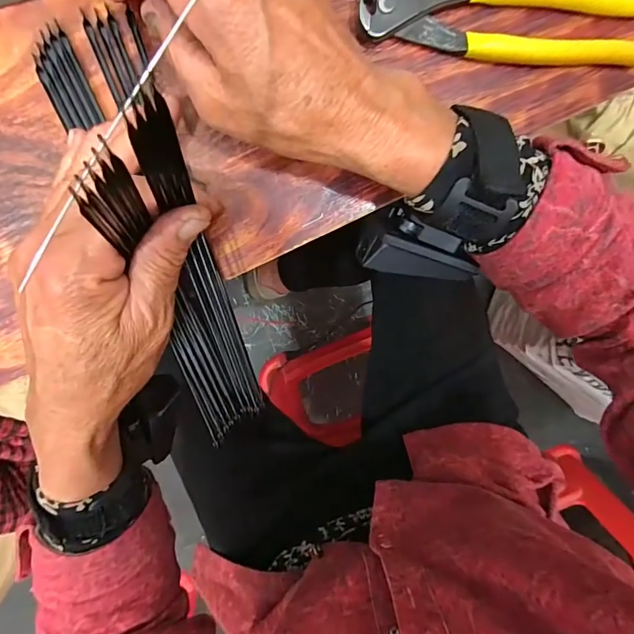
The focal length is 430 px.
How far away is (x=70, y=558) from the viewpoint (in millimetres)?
252

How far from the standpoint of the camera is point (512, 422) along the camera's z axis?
1.747 feet

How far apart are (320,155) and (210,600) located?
1.628 ft

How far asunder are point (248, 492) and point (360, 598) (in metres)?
0.218

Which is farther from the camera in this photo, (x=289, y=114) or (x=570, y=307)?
(x=570, y=307)

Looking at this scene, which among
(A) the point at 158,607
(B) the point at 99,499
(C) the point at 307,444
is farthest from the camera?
(C) the point at 307,444

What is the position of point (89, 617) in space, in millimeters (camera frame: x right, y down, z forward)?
(-139, 182, 271)

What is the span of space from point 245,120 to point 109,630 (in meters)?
0.311

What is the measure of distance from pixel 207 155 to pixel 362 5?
0.112 metres

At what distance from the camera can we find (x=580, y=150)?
0.701ft

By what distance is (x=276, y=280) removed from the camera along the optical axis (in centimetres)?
91.0

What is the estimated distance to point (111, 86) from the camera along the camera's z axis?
219 mm

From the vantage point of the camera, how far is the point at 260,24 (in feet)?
0.528

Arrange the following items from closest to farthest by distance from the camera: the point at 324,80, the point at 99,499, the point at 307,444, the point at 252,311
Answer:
1. the point at 324,80
2. the point at 99,499
3. the point at 307,444
4. the point at 252,311

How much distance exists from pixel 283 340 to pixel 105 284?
84.9 centimetres

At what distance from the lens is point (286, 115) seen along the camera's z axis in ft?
0.589

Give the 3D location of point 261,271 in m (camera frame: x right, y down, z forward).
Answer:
(-0.121, -0.102, 0.910)

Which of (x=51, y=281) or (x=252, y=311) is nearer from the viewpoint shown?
(x=51, y=281)

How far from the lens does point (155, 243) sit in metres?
0.193

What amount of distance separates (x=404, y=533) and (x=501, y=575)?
107mm

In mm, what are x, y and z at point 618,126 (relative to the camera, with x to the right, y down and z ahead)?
(337, -214, 470)

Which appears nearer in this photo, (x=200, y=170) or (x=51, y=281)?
(x=51, y=281)

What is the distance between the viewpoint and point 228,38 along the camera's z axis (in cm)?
16.2
